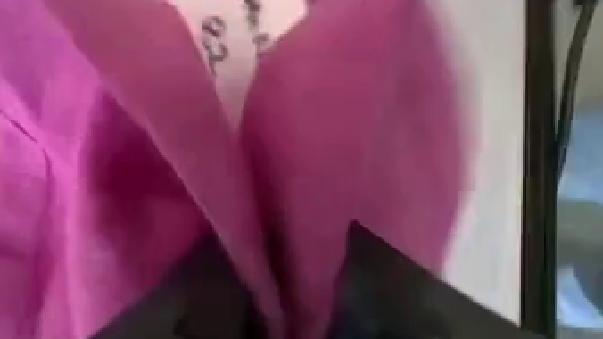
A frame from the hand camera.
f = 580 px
From the viewpoint of this photo, pixel (25, 159) is 7 inches away.
From the lens, pixel (512, 147) is about 13 inches away.
Between pixel (207, 320) and pixel (471, 256), the one lying at greater depth is pixel (471, 256).
The distance from pixel (207, 320) to pixel (25, 159) is 6 inches.
Of pixel (289, 175) and pixel (584, 8), the one in front from the camera's view is pixel (289, 175).
Relative to the camera, pixel (297, 252) sits at a depth of 3 inches.
The straight-line distance between pixel (471, 256) and pixel (584, 8) is 6 inches.
